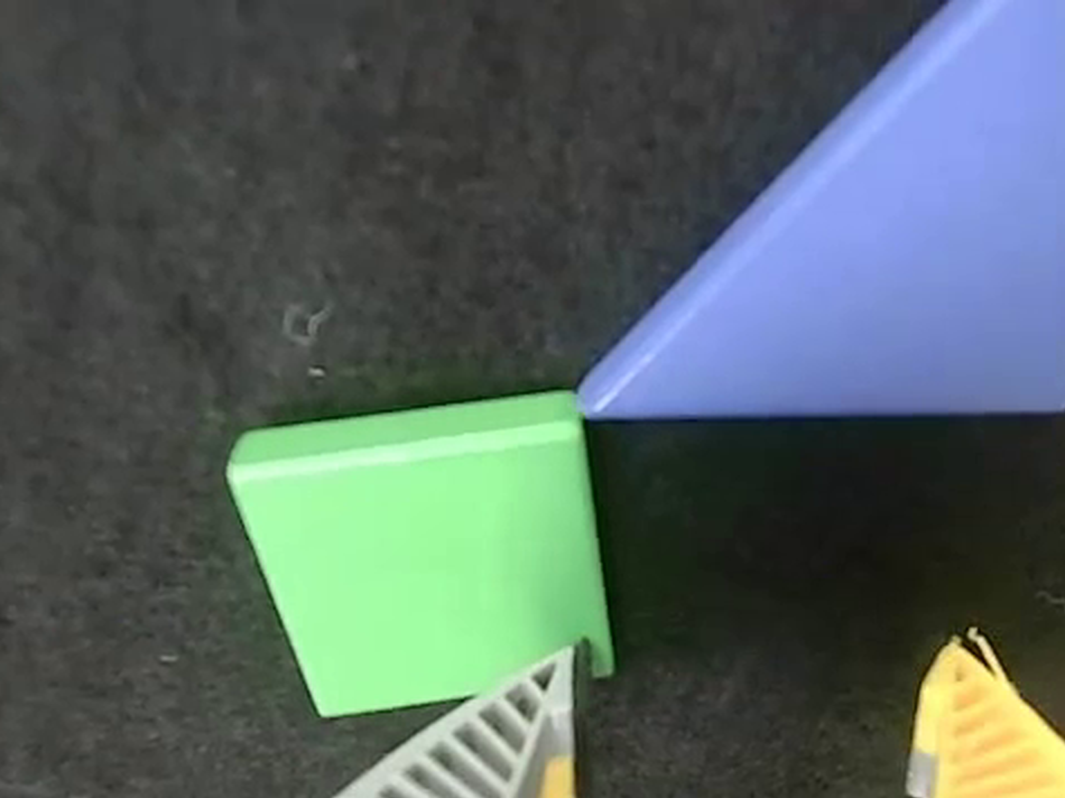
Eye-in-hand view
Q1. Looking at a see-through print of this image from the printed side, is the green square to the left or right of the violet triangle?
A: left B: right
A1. A

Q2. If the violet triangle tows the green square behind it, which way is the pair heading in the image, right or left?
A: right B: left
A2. A

